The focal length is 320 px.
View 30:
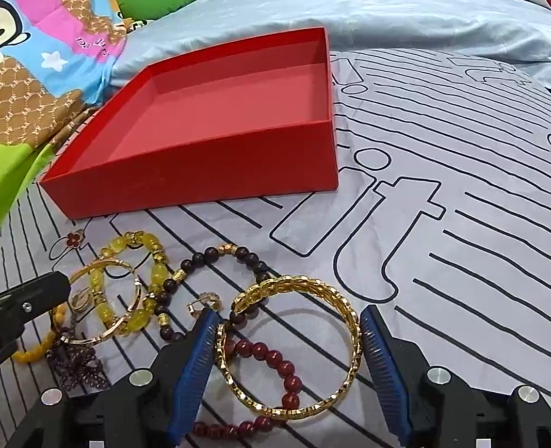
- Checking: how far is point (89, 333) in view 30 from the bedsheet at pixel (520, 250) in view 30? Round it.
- 26 cm
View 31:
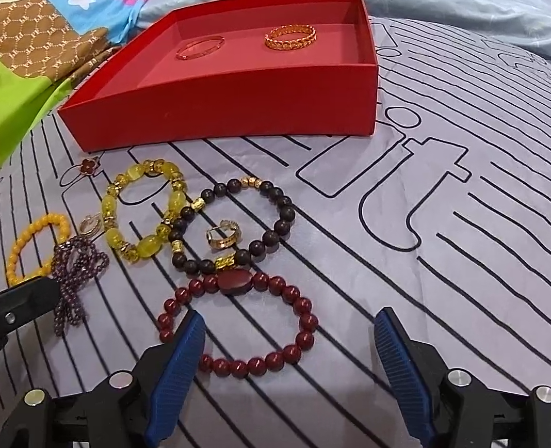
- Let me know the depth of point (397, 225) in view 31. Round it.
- 15 cm
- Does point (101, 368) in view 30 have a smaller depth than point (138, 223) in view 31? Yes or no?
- yes
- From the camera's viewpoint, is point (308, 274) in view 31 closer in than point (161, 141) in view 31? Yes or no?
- yes
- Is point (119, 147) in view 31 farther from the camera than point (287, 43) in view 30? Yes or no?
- no
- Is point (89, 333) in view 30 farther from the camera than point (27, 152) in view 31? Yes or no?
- no
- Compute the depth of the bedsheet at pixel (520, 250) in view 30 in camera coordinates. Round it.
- 14 cm
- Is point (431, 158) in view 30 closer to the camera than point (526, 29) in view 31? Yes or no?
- yes
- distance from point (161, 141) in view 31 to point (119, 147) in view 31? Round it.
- 4 cm
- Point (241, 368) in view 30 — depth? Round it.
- 14 cm
